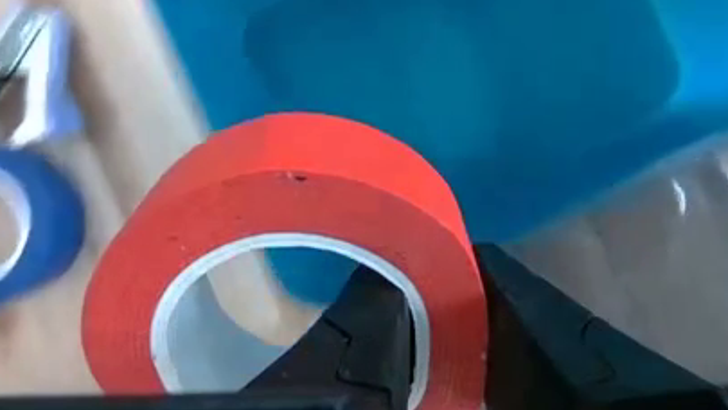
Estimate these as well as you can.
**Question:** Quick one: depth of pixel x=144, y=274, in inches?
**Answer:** 3.3 inches.

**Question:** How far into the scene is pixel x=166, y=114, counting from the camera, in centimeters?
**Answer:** 24.4 centimeters or so.

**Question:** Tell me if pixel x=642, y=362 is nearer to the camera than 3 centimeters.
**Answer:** no

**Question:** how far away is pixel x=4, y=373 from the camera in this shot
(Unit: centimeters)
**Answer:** It's roughly 25.1 centimeters from the lens.

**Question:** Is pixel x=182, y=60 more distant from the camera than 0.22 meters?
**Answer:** no

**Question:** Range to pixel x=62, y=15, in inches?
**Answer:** 9.3 inches from the camera.

